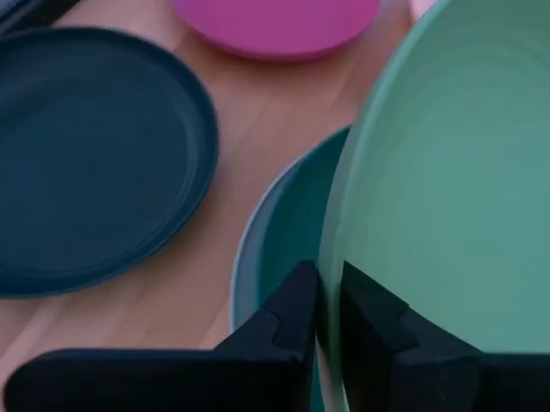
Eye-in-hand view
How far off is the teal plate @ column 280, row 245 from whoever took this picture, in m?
0.232
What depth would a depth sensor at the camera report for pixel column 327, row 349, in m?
0.089
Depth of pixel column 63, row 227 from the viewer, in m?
0.236
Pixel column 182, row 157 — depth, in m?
0.266
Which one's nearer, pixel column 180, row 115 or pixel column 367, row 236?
pixel column 367, row 236
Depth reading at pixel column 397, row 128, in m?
0.123
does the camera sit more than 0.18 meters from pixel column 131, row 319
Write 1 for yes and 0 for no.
1
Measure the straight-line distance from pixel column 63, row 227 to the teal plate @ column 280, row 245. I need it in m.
0.137
